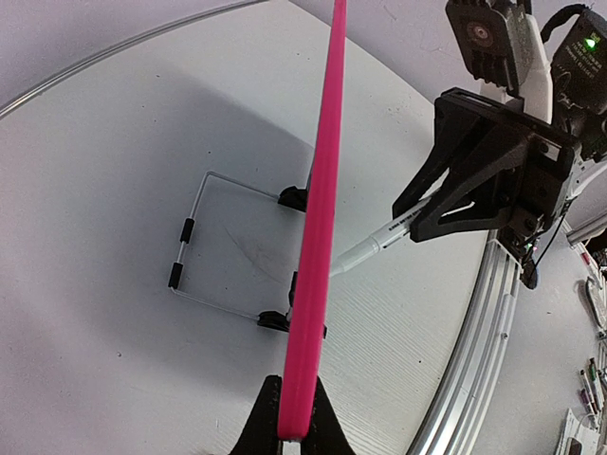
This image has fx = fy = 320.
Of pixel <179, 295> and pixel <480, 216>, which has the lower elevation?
pixel <179, 295>
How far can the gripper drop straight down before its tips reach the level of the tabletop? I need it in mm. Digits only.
236
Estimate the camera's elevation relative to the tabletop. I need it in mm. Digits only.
337
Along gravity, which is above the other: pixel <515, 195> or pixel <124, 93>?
pixel <515, 195>
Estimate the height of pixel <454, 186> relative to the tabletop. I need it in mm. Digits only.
248
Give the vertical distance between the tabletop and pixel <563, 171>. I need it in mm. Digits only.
284
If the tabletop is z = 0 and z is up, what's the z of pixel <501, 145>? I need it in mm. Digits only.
272
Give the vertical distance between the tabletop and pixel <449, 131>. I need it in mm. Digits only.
251
